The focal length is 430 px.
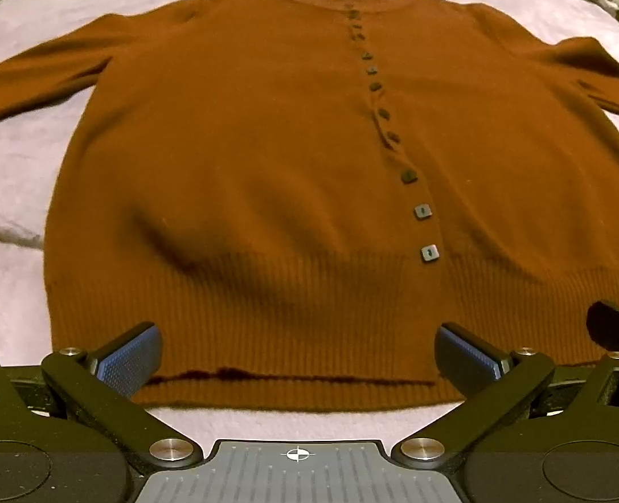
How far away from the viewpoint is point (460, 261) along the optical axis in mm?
239

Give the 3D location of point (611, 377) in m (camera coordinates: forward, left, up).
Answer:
(0.075, -0.067, -0.029)

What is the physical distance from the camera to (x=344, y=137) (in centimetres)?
29.7

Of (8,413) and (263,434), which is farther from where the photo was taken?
(263,434)

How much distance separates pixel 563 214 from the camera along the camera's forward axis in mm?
271

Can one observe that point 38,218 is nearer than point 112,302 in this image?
No

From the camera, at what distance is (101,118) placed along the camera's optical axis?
0.291 meters

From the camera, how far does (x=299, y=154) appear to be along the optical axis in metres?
0.280

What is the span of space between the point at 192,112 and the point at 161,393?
0.206 metres

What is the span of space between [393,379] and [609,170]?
274mm

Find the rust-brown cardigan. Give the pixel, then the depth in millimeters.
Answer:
(295, 166), 273 millimeters

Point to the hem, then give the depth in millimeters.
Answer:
(295, 376), 209 millimeters

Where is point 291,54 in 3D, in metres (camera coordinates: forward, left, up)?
(0.369, 0.016, 0.184)

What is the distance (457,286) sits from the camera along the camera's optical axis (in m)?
0.233

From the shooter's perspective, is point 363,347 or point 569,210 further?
point 569,210

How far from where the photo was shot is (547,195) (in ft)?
0.918

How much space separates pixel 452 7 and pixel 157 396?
566 millimetres

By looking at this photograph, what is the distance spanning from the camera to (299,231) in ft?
0.794

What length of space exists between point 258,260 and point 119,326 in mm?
85
